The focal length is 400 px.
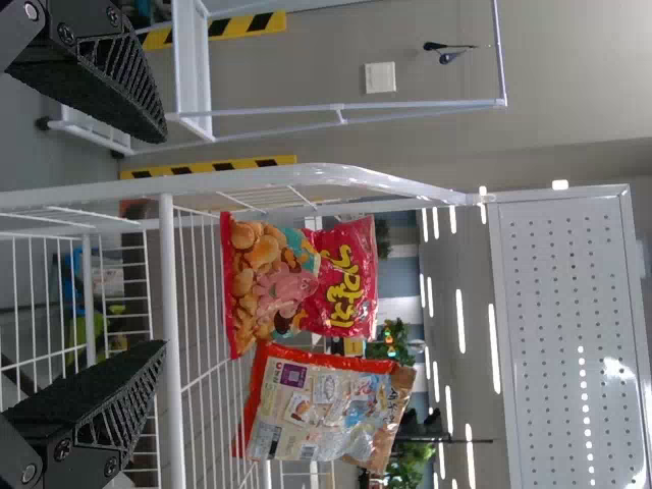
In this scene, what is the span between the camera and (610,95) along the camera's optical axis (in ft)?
4.86

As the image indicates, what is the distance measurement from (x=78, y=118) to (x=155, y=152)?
34.8cm

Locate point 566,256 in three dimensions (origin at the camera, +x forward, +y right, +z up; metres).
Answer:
(0.545, 0.331, -0.021)

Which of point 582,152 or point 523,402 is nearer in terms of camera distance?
point 523,402

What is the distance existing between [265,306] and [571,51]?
1652mm

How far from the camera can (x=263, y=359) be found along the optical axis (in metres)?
0.48

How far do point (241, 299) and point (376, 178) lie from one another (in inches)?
8.58

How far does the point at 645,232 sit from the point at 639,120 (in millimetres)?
1146

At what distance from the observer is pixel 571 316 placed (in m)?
0.54

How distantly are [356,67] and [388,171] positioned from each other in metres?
0.44

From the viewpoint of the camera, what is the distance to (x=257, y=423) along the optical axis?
1.626 ft

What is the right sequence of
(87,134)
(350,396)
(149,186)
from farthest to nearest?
(87,134) → (350,396) → (149,186)

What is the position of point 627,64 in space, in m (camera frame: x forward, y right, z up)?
(1.478, 1.126, 0.657)

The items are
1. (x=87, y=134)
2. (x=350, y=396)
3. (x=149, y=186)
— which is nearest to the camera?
(x=149, y=186)

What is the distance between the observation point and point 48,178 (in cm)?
134.7

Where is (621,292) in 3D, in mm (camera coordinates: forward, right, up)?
(536, 401, -71)

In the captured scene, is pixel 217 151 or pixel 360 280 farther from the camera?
pixel 217 151

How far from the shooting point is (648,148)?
1.60 m

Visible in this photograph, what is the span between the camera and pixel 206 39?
1.59 m

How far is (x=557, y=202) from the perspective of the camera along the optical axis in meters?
0.55

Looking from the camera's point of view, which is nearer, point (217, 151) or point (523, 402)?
point (523, 402)

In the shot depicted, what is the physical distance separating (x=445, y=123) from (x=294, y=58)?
678 mm

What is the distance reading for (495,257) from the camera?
555 millimetres
